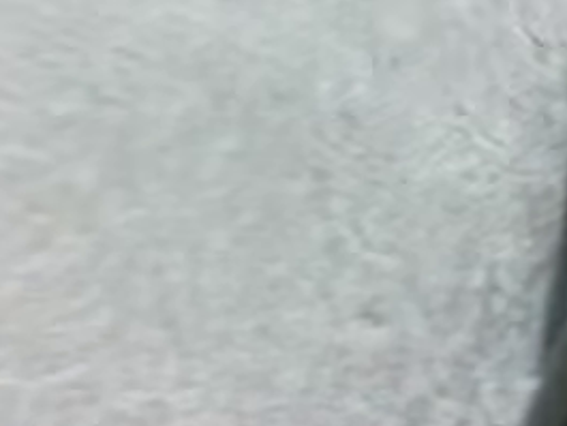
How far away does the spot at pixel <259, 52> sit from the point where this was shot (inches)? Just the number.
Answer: 10.1
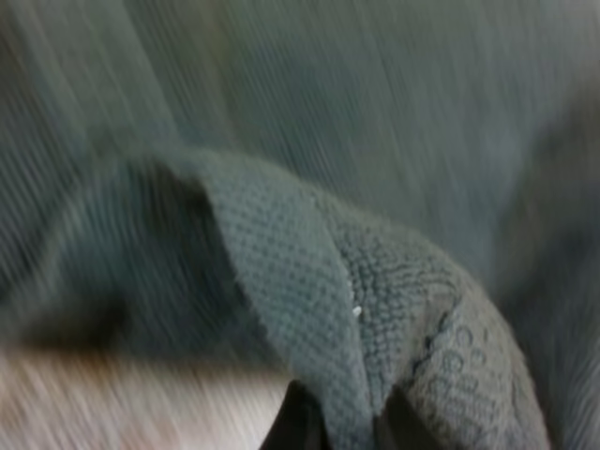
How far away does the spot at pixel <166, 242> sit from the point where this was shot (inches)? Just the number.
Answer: 4.0
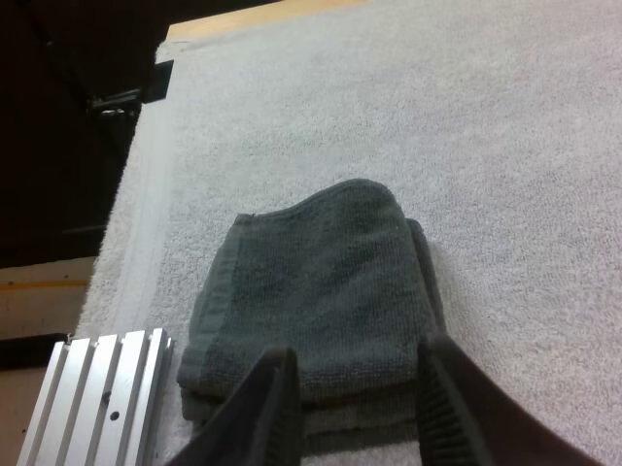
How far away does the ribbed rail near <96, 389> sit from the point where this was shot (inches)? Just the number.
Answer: 14.2
